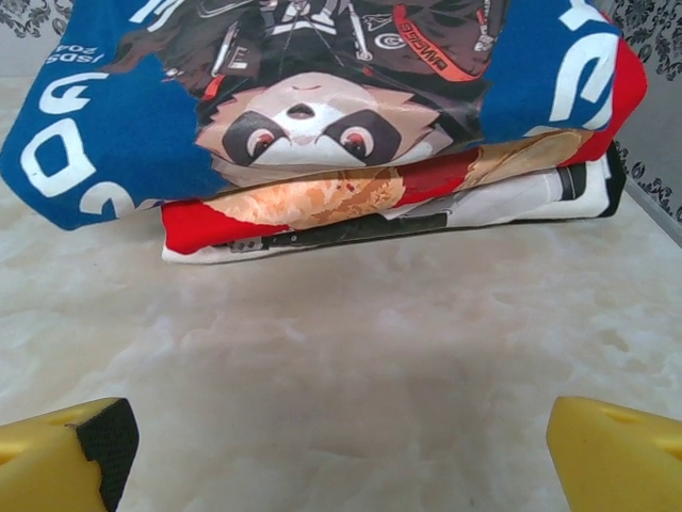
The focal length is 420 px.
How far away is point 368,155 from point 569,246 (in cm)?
16.9

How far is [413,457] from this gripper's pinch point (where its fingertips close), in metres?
0.089

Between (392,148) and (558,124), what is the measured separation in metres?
0.058

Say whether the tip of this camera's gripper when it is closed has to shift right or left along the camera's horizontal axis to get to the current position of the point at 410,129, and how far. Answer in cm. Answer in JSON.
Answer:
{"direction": "right", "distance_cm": 2.3}

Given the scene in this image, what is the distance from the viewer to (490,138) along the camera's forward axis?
146 millimetres

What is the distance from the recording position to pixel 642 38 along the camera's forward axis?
35.3 cm

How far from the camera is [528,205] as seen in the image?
22.4 cm

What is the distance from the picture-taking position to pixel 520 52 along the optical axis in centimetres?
14.1

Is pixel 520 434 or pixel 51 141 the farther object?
pixel 520 434

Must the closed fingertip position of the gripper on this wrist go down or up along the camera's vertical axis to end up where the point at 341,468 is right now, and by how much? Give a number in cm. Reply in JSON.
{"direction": "down", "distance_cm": 4.6}

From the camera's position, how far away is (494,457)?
0.166 meters

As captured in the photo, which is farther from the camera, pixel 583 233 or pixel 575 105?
pixel 583 233

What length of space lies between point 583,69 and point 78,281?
249 millimetres

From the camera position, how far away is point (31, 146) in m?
0.152

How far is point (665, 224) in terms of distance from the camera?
0.889ft

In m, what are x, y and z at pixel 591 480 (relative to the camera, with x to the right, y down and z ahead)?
(0.048, 0.042, 0.080)

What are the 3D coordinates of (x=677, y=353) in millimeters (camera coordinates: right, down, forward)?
(163, 45, 201)

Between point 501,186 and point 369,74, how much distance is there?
105 millimetres

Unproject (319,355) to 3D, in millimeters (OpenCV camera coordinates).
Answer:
(-10, 44, 196)

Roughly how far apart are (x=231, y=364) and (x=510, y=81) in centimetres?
16.0

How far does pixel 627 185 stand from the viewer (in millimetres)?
349

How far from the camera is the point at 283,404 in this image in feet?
0.589

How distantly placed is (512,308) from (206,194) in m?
0.160

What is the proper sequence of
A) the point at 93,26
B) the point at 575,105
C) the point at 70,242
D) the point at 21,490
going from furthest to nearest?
the point at 70,242 → the point at 93,26 → the point at 575,105 → the point at 21,490

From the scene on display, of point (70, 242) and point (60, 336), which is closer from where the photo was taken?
point (60, 336)

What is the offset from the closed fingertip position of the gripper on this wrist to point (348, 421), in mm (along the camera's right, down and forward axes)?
(3, 32, 82)

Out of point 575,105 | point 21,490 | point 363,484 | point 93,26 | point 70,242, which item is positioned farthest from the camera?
point 70,242
